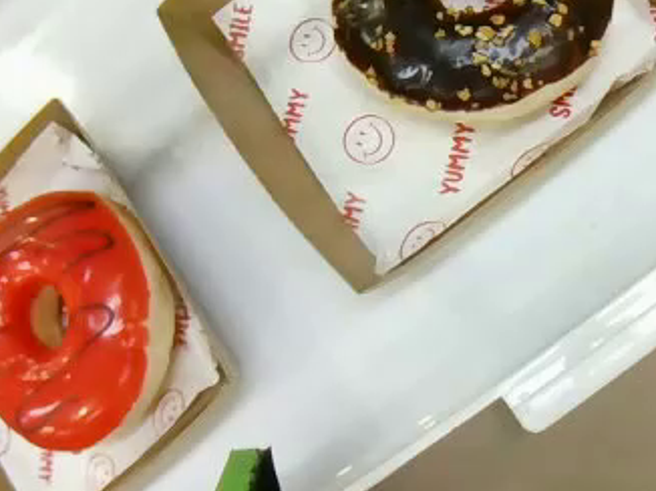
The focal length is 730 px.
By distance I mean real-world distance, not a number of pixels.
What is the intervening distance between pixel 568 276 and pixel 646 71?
0.07 meters

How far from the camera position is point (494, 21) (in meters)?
0.20

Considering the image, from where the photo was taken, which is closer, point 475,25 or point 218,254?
point 475,25

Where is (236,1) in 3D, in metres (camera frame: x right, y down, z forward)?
(-0.036, -0.092, 0.265)

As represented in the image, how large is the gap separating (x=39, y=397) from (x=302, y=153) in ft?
0.42

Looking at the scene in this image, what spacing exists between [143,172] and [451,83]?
0.431ft

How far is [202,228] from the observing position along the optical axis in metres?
0.27

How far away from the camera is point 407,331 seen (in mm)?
237

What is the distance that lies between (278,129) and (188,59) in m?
0.04

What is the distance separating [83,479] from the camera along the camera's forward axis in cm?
27.3

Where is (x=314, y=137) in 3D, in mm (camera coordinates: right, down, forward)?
(-5, -38, 255)

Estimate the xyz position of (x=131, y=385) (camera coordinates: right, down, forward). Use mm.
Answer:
(-67, 47, 238)

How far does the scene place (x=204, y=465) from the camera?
0.26 metres

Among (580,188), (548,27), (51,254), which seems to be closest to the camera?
(548,27)

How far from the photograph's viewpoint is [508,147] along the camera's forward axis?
0.756ft

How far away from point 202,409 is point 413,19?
0.15 meters

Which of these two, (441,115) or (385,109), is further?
(385,109)

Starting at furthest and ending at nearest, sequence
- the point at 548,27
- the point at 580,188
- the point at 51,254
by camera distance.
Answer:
the point at 51,254
the point at 580,188
the point at 548,27

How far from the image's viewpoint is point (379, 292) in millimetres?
242

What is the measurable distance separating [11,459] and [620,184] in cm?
26.6

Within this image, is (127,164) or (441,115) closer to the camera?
(441,115)

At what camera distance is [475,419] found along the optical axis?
0.764 feet

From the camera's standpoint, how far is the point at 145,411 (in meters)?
0.26
